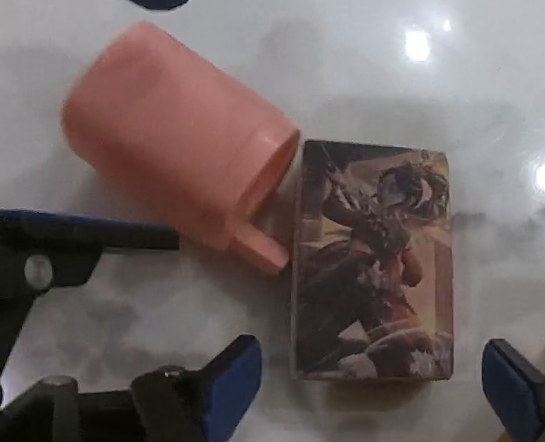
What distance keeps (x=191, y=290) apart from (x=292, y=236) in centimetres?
4.4

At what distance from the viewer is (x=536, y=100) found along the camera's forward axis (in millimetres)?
229

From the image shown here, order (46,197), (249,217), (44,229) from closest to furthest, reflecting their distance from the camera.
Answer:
(44,229)
(249,217)
(46,197)

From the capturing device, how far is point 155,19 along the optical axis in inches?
9.28

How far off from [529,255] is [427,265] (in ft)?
0.199

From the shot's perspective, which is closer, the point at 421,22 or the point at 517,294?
the point at 517,294

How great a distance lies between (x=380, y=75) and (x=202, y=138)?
0.347 ft

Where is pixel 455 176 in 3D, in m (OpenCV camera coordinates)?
(0.078, -0.020, 0.216)

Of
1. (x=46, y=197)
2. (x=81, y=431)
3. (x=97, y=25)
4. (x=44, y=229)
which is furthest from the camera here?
(x=97, y=25)

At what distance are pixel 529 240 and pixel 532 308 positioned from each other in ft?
0.098

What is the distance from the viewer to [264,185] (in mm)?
172

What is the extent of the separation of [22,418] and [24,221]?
38mm

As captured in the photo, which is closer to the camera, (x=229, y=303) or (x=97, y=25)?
(x=229, y=303)

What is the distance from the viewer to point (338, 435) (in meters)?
0.184

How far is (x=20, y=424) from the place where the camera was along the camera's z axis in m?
0.082

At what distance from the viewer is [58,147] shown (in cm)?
21.6

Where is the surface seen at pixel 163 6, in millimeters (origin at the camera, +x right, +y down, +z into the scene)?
(-36, -65, 151)

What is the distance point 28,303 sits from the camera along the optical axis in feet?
0.334

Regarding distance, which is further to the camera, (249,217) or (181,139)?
(249,217)

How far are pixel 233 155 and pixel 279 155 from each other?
0.66 inches

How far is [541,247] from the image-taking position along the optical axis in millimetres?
207

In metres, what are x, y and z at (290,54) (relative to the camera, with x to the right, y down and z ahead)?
(0.006, -0.075, 0.231)

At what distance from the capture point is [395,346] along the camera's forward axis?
0.171 meters
